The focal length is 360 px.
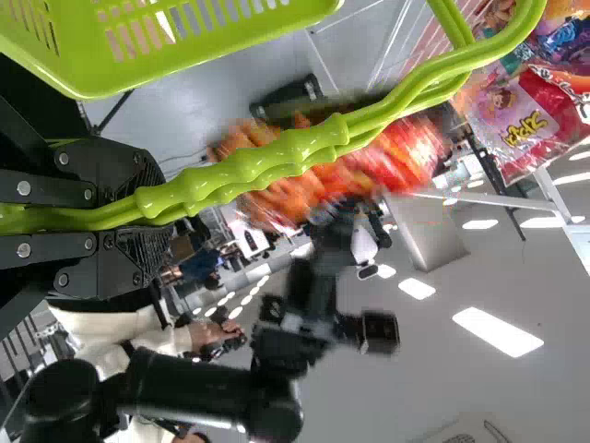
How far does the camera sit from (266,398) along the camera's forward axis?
39.9 centimetres

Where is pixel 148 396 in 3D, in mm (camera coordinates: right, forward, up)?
(-166, 410, -204)

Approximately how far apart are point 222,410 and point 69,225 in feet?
1.103

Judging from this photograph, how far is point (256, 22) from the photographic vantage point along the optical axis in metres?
0.307

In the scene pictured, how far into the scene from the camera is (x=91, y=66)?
0.289 meters

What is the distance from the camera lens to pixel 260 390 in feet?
1.336

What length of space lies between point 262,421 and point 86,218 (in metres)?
0.335

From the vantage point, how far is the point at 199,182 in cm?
15.0

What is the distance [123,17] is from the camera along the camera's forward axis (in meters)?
0.293

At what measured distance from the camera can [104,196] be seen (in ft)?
0.518

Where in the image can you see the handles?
(304, 152)

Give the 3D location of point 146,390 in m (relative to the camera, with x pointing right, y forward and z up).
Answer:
(-0.170, 0.412, -0.198)

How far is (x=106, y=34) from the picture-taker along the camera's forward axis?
0.292 meters
